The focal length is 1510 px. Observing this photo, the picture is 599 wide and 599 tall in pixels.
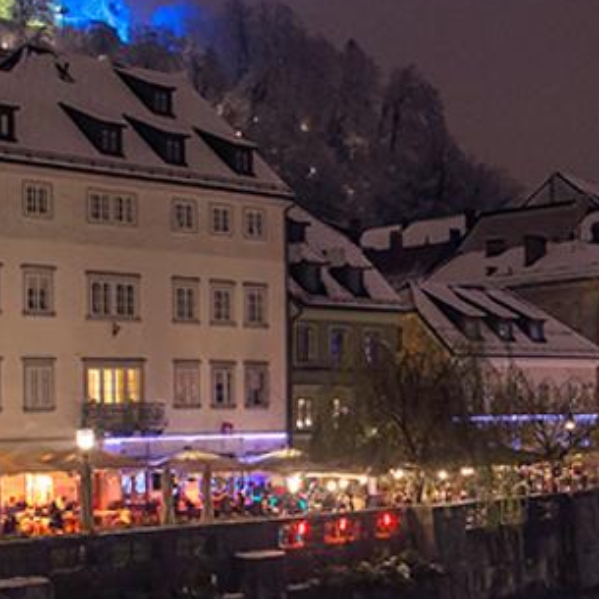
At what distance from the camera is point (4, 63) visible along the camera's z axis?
5317 cm

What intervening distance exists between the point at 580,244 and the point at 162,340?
116 feet

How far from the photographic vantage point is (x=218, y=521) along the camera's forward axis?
117ft

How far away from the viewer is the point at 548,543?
4317cm

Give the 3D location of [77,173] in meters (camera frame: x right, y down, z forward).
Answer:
(-6.95, -3.94, 47.72)

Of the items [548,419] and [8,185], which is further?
[548,419]

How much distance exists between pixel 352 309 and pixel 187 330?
1105 cm

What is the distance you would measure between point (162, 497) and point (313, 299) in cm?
2054

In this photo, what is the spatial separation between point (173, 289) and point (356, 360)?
9.83m

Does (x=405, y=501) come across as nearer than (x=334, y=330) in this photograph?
Yes

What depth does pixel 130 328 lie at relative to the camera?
48.7 m

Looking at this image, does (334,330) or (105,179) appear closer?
(105,179)

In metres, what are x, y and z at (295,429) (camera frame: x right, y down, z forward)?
(-0.14, 4.84, 56.43)

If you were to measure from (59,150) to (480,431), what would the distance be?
1699 cm

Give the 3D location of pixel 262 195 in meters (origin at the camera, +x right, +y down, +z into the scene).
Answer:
(-1.31, -3.68, 53.56)

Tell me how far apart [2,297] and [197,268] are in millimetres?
7924

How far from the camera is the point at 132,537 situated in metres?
32.9

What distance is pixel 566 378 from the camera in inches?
2798

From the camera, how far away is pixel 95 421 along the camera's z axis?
46.8 m

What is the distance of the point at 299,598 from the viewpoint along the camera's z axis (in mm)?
35633

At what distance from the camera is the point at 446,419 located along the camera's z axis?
52.0m
